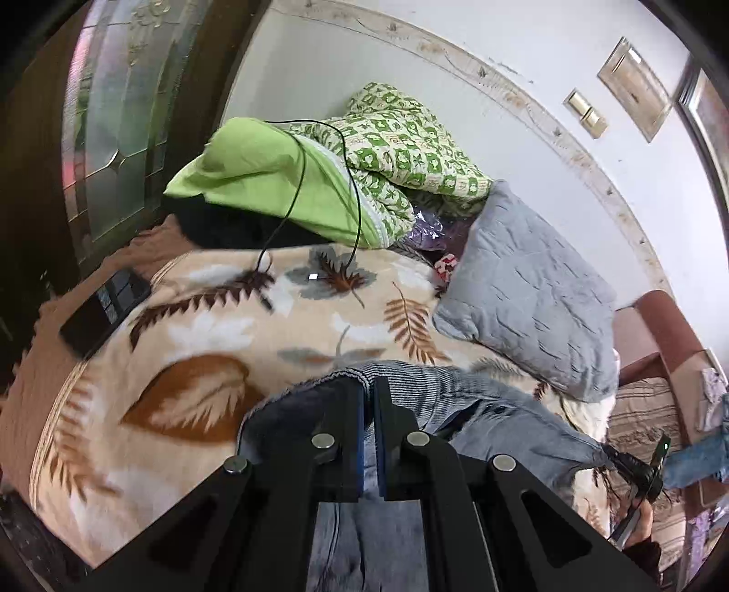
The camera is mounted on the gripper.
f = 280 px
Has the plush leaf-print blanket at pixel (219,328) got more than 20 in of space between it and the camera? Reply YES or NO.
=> NO
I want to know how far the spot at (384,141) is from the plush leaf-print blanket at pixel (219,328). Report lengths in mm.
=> 410 mm
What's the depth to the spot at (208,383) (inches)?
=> Around 10.3 in.
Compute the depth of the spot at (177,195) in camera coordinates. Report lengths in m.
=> Looks like 0.363 m.
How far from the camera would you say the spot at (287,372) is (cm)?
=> Around 33.0 cm.
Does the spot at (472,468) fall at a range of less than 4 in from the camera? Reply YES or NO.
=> YES
